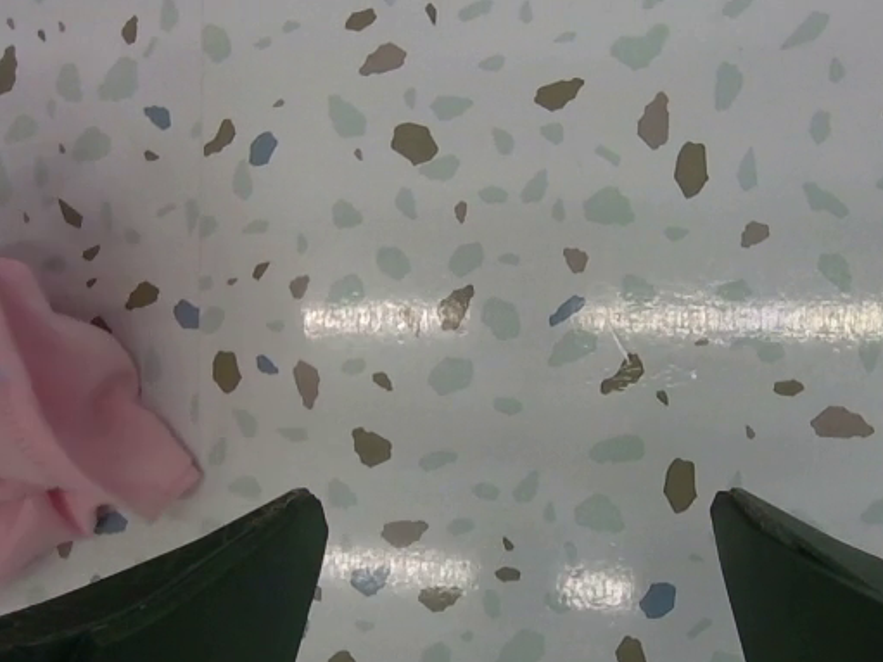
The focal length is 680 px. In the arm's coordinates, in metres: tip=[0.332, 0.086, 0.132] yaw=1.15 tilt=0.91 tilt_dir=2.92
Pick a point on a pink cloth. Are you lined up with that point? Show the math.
Pink cloth: pixel (56, 443)
Spot straight below the gripper: (593, 470)
Error right in the image ≈ -0.193 m
Error up in the image ≈ 0.010 m
Image right, in the arm's axes = (cos(yaw), sin(yaw)) = (cos(1.15), sin(1.15)) = (0.408, 0.913)
Image up, in the arm's axes = (-sin(yaw), cos(yaw)) = (-0.913, 0.408)
Move = error right * image right + error up * image up = -0.193 * (0.408, 0.913) + 0.010 * (-0.913, 0.408) = (-0.088, -0.172) m
Target = tip + move = (0.332, 0.086) + (-0.088, -0.172) = (0.244, -0.086) m
Distance to move = sqrt((-0.088)^2 + (-0.172)^2) = 0.193 m
Lined up (within 0.02 m)? 0.193 >= 0.02, so no
